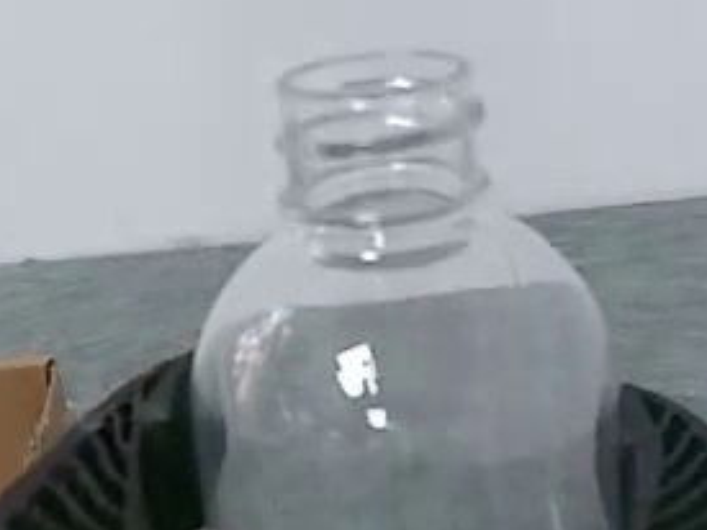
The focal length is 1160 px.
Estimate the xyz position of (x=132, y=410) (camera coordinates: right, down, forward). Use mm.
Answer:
(-22, 14, 120)

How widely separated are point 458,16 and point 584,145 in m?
0.091

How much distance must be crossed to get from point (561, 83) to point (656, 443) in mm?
429

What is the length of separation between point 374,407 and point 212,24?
1.326 ft

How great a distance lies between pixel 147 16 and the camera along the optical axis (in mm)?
492

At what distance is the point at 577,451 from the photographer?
0.387 feet

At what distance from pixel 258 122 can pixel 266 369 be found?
41.2cm

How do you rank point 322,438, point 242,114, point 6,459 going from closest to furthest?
1. point 322,438
2. point 6,459
3. point 242,114

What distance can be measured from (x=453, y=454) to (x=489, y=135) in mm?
432

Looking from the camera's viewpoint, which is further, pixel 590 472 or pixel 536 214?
pixel 536 214

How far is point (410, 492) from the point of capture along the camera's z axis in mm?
115

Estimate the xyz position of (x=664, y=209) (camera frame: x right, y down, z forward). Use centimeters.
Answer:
(15.1, -2.7, 55.6)

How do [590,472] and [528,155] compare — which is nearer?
[590,472]

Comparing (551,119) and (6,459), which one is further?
(551,119)

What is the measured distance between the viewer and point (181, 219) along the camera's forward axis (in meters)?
0.545

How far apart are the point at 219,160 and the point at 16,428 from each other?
176 mm

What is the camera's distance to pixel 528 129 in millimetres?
535

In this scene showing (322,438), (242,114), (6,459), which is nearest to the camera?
(322,438)

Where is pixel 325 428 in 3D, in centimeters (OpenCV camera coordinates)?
(-0.3, 1.6, 11.5)

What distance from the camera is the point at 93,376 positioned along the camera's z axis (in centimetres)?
46.7

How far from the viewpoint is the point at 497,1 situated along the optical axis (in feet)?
1.642

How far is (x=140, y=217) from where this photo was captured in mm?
542

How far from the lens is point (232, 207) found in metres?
0.544
